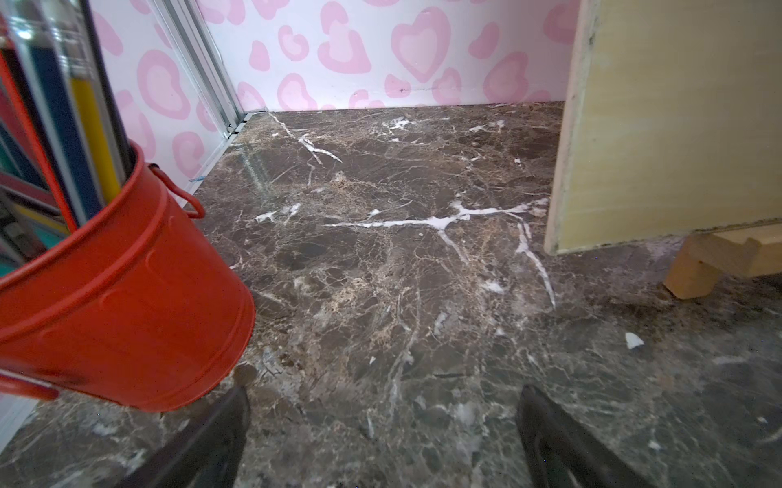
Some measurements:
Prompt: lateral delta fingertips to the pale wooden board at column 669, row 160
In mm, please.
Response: 134 millimetres right.

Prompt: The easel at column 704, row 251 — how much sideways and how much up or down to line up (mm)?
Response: 179 millimetres right, 16 millimetres up.

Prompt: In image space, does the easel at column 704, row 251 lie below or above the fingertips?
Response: Above.

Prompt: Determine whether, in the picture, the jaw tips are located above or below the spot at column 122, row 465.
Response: Above.

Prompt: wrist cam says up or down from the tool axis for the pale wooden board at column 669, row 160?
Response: Up.

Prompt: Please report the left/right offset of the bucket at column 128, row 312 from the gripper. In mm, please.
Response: 106 millimetres left.

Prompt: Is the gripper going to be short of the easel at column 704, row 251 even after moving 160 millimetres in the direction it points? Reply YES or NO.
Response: NO.

